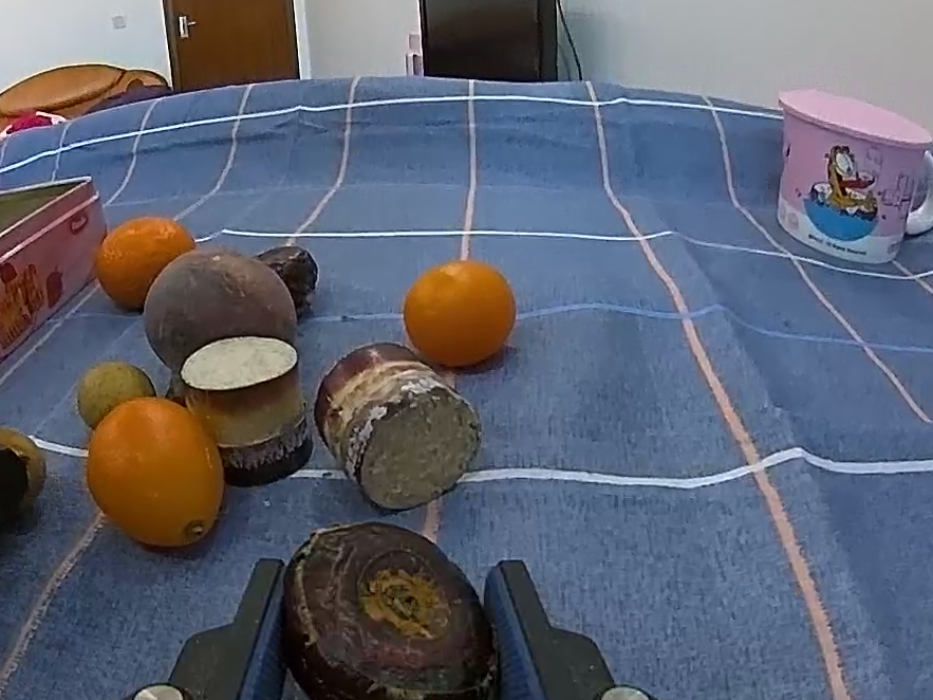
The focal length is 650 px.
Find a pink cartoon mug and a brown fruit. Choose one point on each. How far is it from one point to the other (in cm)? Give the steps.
Pink cartoon mug: at (855, 166), depth ~ 26.5 cm
Brown fruit: at (209, 295), depth ~ 18.4 cm
Gap in the image plane ~ 32.1 cm
Depth gap = 26.5 - 18.4 = 8.1 cm
Straight-line distance = sqrt(gap in the image plane**2 + depth gap**2) = sqrt(32.1**2 + 8.1**2) = 33.1 cm
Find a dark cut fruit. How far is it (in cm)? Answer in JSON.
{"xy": [386, 629], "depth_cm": 9.8}
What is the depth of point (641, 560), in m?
0.137
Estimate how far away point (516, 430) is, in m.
0.182
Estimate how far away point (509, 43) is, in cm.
153.4
